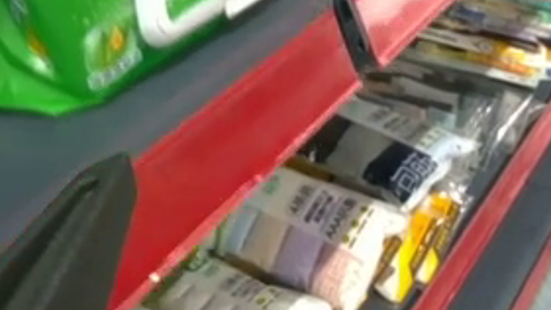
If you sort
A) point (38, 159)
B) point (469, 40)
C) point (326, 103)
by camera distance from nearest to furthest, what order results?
point (38, 159)
point (326, 103)
point (469, 40)

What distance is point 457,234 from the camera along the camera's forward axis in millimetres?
745

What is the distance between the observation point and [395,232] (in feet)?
2.197

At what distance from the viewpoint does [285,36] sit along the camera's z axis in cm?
28.9

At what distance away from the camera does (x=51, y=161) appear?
0.234 m

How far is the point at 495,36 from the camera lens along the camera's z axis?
3.313 ft

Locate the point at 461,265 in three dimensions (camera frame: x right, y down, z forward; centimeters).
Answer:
(22.0, 13.1, 74.1)

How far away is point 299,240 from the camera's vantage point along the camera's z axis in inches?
27.00

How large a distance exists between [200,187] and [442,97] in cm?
67.3

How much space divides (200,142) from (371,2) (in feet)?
0.421

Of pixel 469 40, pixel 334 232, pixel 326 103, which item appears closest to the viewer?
pixel 326 103

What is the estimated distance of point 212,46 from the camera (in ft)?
0.930

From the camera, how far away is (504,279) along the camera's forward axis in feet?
3.756

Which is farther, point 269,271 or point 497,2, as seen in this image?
point 497,2

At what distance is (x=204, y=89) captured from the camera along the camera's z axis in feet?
0.858

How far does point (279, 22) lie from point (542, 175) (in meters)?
1.178

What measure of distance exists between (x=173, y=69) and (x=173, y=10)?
2.8cm

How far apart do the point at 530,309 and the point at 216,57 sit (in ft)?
3.787

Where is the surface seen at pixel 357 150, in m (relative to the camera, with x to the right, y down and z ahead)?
(0.094, -0.005, 0.730)

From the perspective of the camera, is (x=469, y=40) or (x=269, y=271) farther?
(x=469, y=40)

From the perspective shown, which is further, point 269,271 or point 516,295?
point 516,295

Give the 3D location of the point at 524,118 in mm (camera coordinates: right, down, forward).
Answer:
(347, -50, 880)

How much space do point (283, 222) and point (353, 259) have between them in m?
0.092
